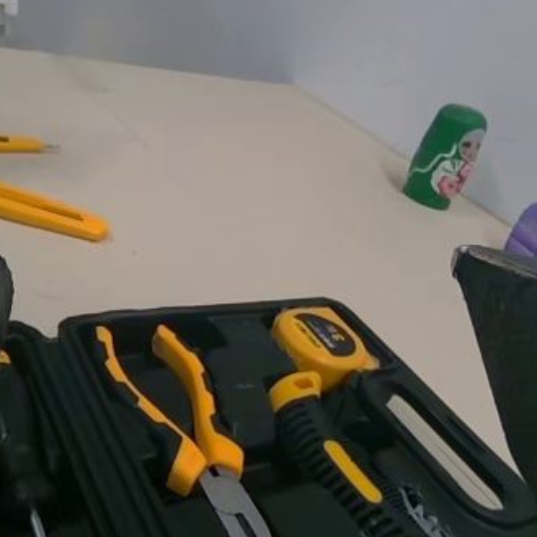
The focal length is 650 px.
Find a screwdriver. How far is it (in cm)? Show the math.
Position in the image: (10, 410)
Edge pixels: (4, 496), (50, 486)
Span in pixels = √((50 - 4)² + (496 - 486)²) = 47 px
Real span ≈ 1.7 cm
Depth = focal length · real span / span in pixels = 650 · 1.7 / 47 = 23.5 cm
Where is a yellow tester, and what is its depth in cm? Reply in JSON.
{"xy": [319, 341], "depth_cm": 34.9}
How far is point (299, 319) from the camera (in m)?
0.366
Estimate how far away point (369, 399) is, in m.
0.322
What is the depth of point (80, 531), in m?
0.224
